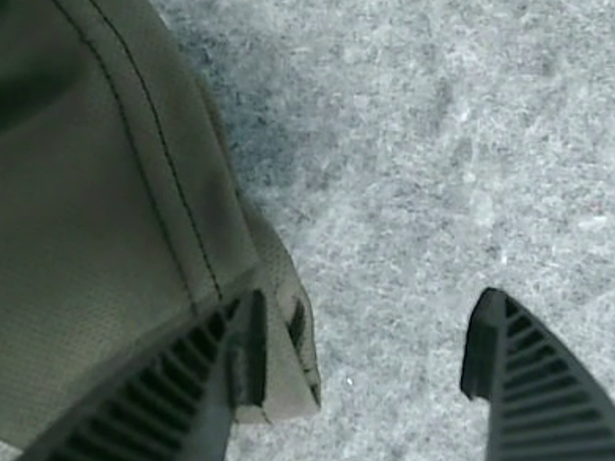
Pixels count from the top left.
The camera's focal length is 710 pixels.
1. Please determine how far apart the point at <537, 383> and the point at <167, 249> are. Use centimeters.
7.8
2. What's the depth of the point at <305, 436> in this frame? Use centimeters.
18.2
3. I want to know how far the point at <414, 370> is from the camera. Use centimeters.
18.4
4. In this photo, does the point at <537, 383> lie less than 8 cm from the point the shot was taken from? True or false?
False.
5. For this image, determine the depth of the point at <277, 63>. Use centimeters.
18.5
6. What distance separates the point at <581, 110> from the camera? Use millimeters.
190
